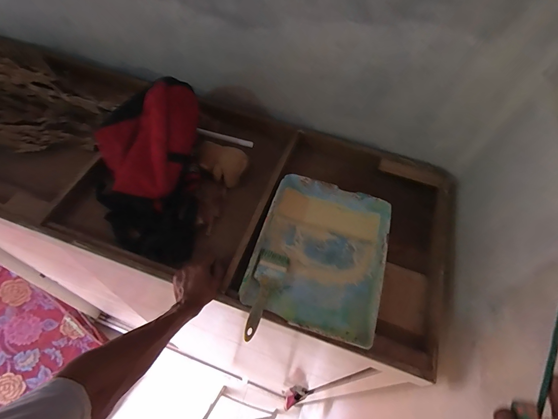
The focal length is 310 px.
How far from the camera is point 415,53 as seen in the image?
27.82 inches

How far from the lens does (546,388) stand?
0.28 m

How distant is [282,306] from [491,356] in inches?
14.47

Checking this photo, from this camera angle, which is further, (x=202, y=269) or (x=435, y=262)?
(x=435, y=262)

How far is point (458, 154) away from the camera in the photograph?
83.6 centimetres

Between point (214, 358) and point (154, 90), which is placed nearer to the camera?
point (154, 90)

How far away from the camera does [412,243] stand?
0.79 meters

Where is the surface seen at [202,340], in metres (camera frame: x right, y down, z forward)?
(-0.570, 0.976, 2.325)

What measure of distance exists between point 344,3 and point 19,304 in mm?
2517

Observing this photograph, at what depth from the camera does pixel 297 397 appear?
1394mm

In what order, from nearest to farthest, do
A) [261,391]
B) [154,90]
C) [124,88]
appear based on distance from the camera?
[154,90] → [124,88] → [261,391]

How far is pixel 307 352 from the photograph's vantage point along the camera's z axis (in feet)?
7.13

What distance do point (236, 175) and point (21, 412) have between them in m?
0.62

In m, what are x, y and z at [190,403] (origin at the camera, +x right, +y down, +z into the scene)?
(-0.619, 1.354, 2.170)

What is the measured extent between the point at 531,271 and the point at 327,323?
13.82 inches

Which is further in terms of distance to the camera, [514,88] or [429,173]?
[429,173]

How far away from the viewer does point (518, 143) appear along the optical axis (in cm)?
68.6

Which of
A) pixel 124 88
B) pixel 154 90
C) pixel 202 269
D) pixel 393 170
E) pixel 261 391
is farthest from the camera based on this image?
pixel 261 391

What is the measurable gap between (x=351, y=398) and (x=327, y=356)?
1017mm

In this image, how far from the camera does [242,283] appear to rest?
2.073ft

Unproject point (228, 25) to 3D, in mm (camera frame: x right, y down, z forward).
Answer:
(-131, -482, 815)

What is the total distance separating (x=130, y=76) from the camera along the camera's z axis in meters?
1.02

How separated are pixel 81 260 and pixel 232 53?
1.48 meters
